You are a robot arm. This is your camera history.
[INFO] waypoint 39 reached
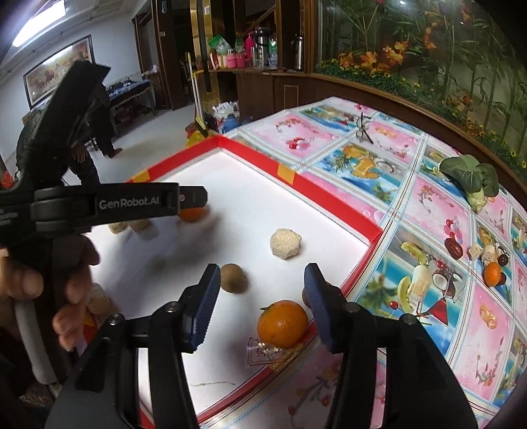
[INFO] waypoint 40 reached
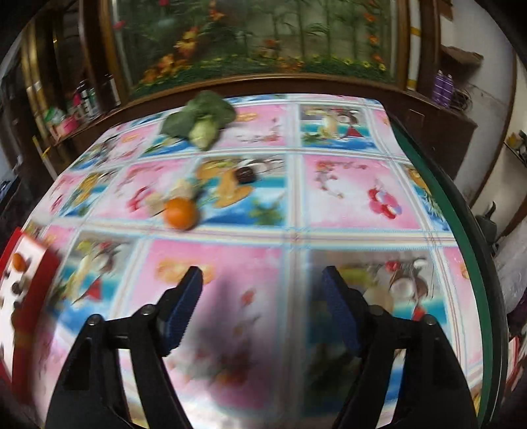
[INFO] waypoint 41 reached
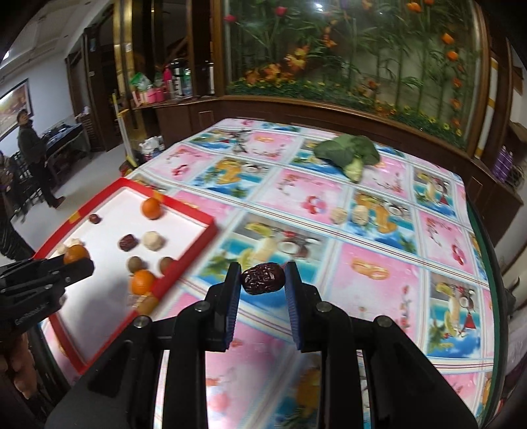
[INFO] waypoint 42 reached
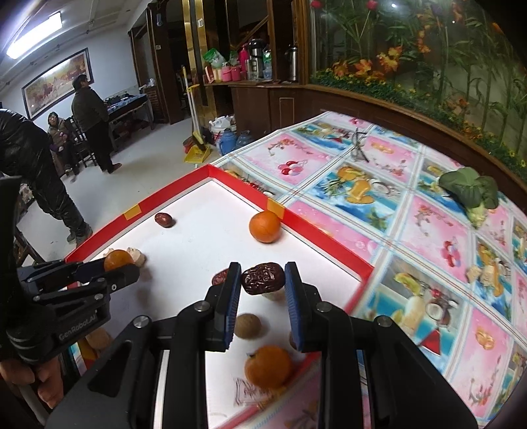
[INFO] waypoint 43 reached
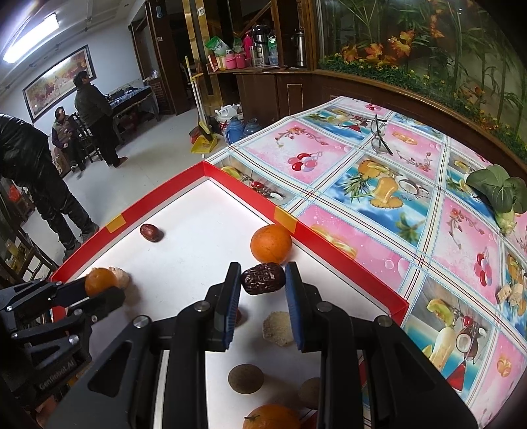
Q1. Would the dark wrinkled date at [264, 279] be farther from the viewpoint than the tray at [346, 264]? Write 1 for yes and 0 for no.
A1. 0

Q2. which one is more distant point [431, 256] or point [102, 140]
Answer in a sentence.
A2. That would be point [102, 140].

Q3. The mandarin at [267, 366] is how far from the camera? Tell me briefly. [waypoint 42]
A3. Roughly 101 mm.

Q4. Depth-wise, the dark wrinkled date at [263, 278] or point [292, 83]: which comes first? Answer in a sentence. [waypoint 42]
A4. The dark wrinkled date at [263, 278] is nearer the lens.

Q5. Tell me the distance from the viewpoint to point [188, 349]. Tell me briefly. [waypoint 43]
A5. Around 53 mm.

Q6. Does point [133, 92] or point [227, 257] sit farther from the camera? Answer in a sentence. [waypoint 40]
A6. Point [133, 92] is farther.

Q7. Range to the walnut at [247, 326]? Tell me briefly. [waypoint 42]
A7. About 132 mm from the camera.

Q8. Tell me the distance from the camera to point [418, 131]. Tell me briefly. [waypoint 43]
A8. Around 277 mm.

